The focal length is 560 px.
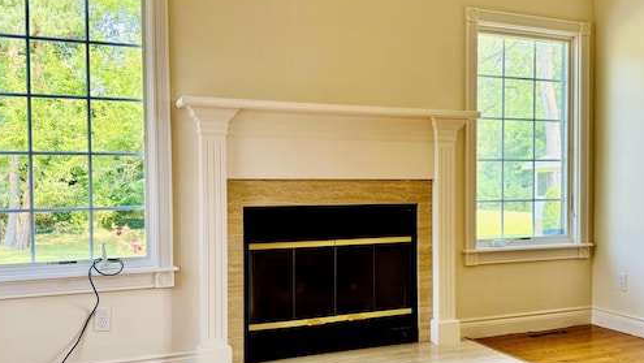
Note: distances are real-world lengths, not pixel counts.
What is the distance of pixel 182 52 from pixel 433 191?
70.3 inches

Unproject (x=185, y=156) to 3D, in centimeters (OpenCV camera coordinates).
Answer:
(-77, -14, 319)

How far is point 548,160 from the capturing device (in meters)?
4.14

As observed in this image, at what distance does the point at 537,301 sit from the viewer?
404cm

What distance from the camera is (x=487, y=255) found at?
3.89m

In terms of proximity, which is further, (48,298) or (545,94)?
(545,94)

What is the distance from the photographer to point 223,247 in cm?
315

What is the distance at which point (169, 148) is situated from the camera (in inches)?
124

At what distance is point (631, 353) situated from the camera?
344 cm

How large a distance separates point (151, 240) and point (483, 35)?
2.62 metres

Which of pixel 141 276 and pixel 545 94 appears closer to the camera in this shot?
pixel 141 276

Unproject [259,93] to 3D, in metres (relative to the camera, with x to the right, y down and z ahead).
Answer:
(-0.37, -0.52, 3.32)

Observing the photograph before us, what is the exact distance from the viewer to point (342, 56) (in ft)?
11.6

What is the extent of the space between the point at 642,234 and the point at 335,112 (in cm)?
234

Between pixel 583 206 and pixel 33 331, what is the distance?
147 inches

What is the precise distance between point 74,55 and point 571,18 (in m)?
3.41

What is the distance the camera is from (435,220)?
365 cm

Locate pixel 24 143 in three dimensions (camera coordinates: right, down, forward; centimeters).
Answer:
(-156, -20, 297)

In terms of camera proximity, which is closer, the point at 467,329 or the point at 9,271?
the point at 9,271

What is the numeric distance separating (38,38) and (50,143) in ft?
1.83

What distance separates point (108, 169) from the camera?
312cm
